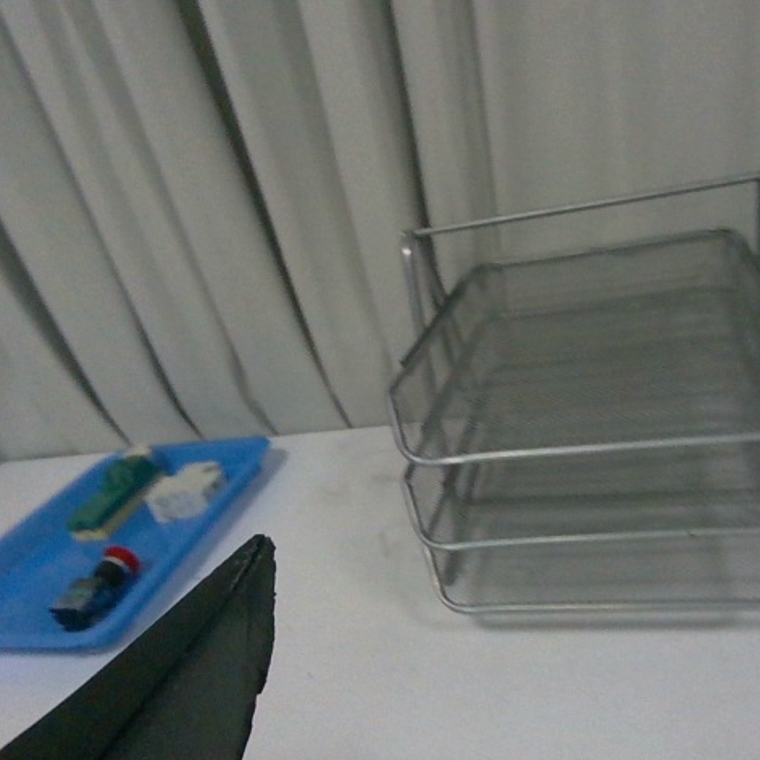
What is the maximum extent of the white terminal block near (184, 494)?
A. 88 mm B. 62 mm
A
